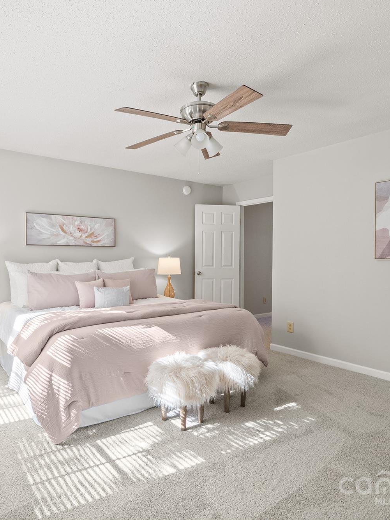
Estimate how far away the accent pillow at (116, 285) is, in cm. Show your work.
Opposite edges: (103, 279), (133, 300)
Actual size ≈ 43.5 cm
Apparent size = √((133 − 103)² + (300 − 279)²) = 37 px
Focal length ≈ 330 px
Depth = focal length × actual size ÷ apparent size = 330 × 43.5 ÷ 37 = 388.0 cm
